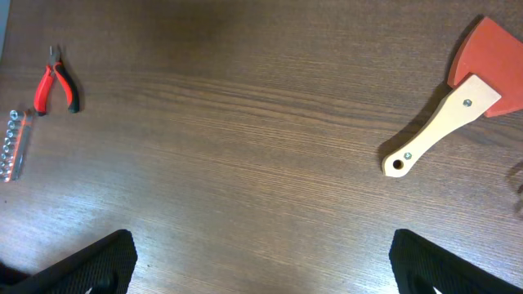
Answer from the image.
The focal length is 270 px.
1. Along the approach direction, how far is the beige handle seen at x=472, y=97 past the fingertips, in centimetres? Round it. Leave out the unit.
19
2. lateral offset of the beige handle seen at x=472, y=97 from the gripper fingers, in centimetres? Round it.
21 right
